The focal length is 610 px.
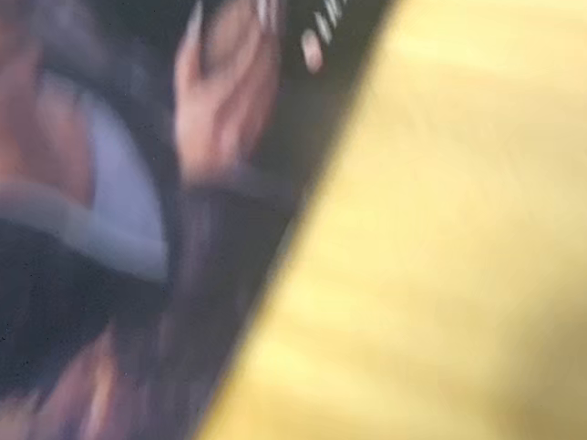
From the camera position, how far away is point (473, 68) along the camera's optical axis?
13.8 centimetres

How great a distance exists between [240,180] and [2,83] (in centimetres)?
4.6

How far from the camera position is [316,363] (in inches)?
5.27

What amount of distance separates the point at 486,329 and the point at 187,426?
6.3 centimetres

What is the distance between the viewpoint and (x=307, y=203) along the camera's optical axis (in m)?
0.14

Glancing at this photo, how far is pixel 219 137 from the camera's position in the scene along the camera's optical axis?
121 mm

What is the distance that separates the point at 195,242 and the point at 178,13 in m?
0.04

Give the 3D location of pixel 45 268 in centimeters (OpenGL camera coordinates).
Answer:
(-3.6, -0.6, -10.6)

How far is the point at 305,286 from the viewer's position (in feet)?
0.46

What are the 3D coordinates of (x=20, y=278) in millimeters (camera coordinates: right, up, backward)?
(-39, -7, -104)

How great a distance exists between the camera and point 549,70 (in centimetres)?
13.2

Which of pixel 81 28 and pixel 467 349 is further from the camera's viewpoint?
pixel 467 349

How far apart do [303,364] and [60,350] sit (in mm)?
46

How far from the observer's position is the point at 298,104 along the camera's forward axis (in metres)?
0.13

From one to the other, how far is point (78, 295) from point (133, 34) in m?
0.04

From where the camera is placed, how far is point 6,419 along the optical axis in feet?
0.36

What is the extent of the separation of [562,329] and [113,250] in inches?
3.33

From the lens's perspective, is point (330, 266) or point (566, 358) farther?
point (330, 266)

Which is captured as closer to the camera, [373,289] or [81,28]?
[81,28]

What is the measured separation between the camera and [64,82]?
0.10m

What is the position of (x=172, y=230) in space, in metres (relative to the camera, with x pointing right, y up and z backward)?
(-0.020, -0.001, -0.120)
